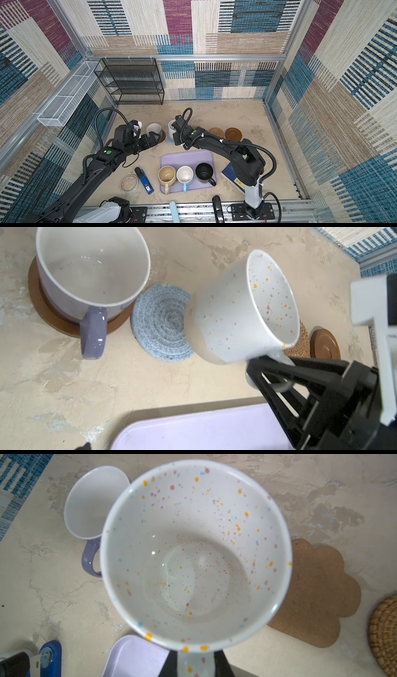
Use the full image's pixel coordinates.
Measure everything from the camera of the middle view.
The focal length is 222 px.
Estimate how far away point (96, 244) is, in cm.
23.1
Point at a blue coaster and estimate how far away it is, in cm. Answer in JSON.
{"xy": [163, 327], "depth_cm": 29.9}
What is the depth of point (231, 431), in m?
0.331
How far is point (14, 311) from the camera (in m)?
0.221
